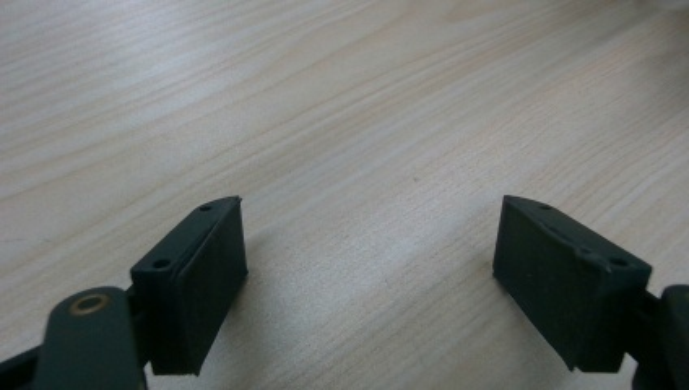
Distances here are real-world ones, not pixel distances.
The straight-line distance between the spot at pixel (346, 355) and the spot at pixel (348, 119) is 8 centimeters.
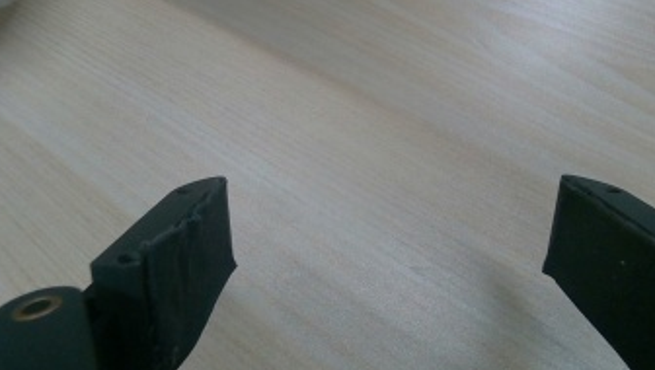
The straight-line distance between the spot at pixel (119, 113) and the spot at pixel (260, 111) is 5 centimeters.
